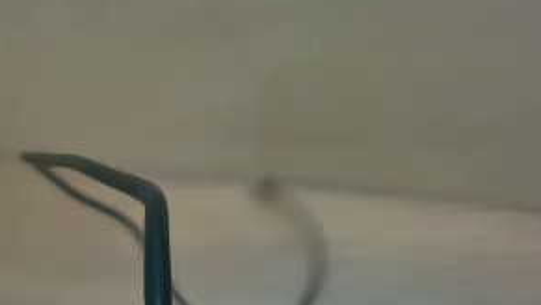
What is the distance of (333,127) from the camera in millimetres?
534

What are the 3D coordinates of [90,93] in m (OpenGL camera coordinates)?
(-0.163, 0.053, -0.533)

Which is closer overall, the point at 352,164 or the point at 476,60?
the point at 476,60

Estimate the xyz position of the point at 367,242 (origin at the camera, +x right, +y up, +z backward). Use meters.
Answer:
(0.084, -0.082, -0.558)

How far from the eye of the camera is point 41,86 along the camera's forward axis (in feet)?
1.750

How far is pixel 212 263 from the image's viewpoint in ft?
1.780

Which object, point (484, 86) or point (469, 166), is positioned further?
point (469, 166)

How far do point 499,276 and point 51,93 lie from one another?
0.423 m

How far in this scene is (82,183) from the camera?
23.83 inches

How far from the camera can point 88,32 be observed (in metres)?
0.484

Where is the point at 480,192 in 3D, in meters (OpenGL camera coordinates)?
(0.183, -0.037, -0.573)

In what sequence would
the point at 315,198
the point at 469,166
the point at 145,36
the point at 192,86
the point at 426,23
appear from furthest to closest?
the point at 315,198 → the point at 469,166 → the point at 192,86 → the point at 145,36 → the point at 426,23

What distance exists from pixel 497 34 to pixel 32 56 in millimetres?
364

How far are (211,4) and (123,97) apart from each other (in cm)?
13.1

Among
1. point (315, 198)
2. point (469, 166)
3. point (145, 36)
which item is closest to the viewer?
point (145, 36)

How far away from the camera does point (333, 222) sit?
574 mm

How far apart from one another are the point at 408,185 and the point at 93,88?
0.297 meters

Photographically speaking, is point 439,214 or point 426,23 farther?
point 439,214

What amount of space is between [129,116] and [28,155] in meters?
0.140

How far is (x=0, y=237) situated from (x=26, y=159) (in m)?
0.093

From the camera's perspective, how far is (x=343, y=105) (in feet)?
1.683

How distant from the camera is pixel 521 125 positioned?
0.509 meters

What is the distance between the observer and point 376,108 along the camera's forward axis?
51.3 centimetres
